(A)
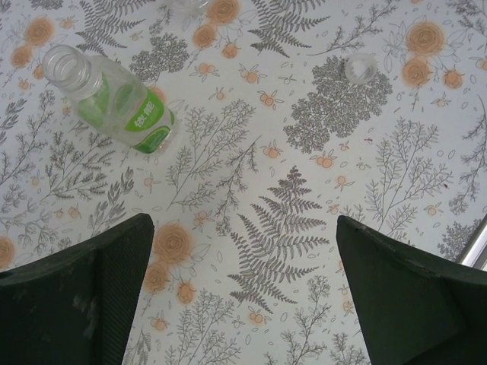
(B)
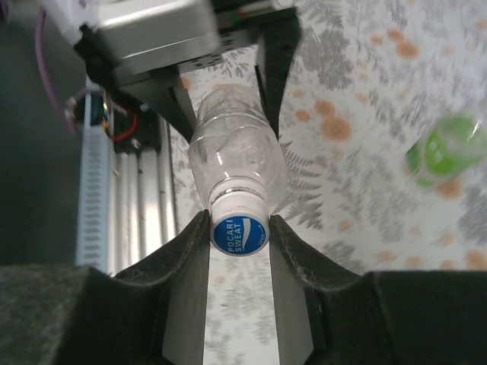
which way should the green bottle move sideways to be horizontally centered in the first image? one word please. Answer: right
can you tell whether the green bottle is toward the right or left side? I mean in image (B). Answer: right
